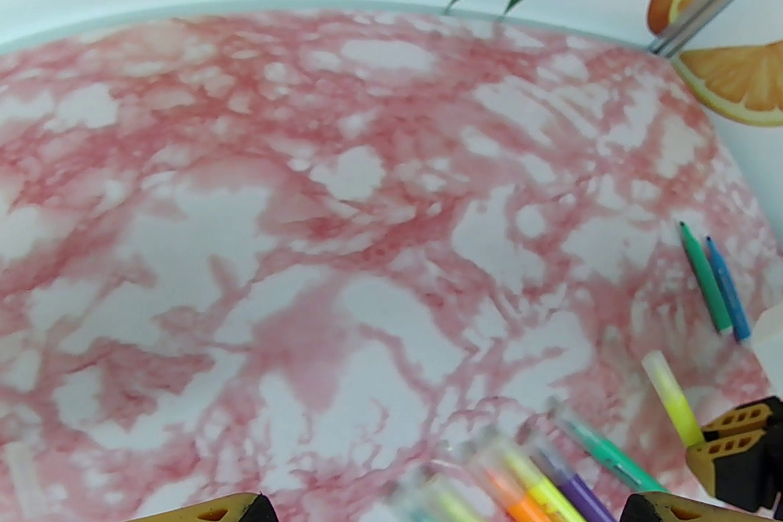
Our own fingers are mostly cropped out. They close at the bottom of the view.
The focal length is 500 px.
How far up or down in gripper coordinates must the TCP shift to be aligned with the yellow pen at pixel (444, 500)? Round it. down 5 inches
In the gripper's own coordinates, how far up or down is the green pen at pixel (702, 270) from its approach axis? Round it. down 4 inches
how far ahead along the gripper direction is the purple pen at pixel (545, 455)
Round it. roughly 6 inches
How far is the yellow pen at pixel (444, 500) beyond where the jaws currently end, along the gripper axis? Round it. roughly 4 inches
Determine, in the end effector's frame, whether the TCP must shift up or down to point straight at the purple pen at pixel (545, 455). down
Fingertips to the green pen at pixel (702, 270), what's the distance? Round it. roughly 17 inches
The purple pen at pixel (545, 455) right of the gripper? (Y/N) Y
